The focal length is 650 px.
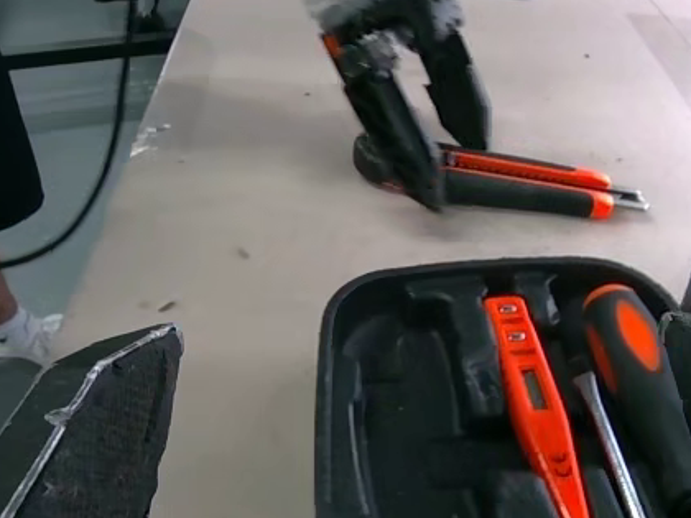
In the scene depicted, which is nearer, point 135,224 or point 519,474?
point 519,474

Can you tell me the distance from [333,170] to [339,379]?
0.479 ft

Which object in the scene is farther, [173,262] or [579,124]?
[579,124]

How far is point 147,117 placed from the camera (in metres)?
0.383

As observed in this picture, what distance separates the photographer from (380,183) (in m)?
0.330

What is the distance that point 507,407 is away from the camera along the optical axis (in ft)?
0.727

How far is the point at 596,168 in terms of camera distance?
334 millimetres

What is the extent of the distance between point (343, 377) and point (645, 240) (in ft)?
0.528

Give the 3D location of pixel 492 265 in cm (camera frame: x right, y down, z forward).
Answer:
(5.8, 0.3, 25.5)

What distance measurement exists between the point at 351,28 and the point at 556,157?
132 millimetres

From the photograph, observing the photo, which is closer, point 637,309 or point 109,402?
point 109,402

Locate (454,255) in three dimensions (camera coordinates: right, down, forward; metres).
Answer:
(0.049, -0.001, 0.291)

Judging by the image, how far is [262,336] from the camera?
261 millimetres

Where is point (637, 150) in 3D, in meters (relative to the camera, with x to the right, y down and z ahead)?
(0.156, -0.058, 0.345)

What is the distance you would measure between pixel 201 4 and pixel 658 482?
1.447 feet

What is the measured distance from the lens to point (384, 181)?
32.8 cm

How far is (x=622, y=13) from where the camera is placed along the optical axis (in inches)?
18.71

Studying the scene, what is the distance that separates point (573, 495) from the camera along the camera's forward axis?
197mm

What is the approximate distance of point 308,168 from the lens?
34.3 centimetres

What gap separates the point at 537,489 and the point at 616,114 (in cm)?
25.3

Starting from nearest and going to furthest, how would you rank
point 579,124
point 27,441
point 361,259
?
1. point 27,441
2. point 361,259
3. point 579,124

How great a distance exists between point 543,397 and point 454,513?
5.1 centimetres

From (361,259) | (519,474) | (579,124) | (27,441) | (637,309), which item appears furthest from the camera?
(579,124)
